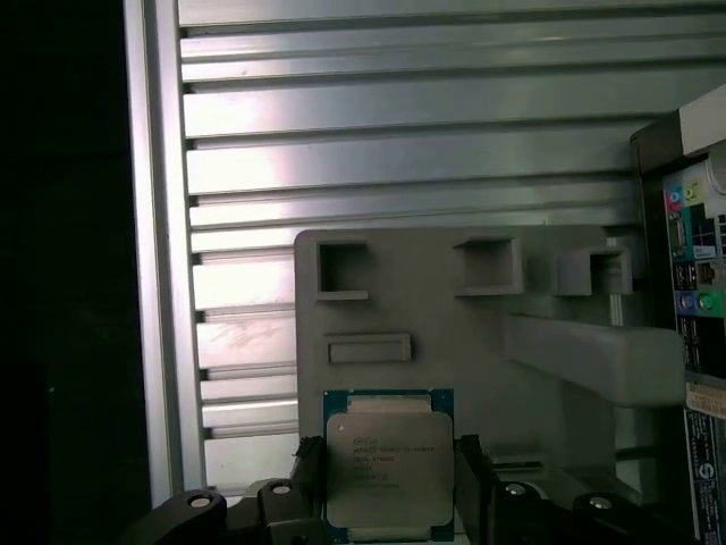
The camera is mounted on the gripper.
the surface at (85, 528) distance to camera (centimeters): 110.2
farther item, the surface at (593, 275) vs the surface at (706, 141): surface at (593, 275)
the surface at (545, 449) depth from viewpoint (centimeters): 30.7
